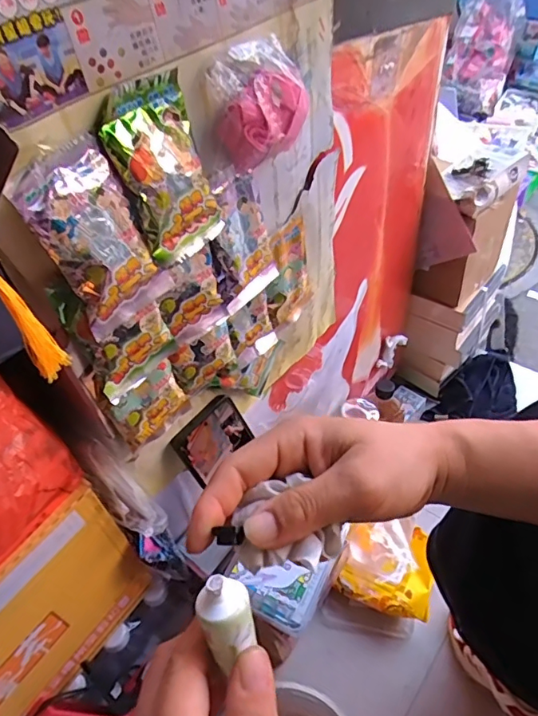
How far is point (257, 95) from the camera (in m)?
0.34
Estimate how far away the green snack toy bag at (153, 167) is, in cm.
33.4
